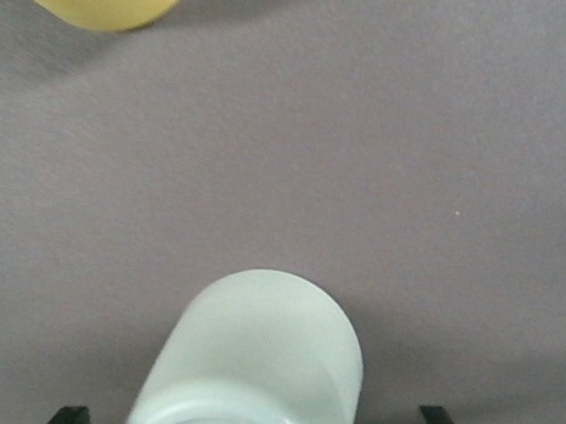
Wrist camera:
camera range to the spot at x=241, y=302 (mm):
183
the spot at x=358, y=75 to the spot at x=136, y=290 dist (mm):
118
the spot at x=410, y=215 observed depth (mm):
206
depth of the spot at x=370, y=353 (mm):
213
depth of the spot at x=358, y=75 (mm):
202
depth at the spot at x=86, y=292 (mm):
219
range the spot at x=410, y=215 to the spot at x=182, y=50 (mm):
104
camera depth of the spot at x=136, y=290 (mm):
218
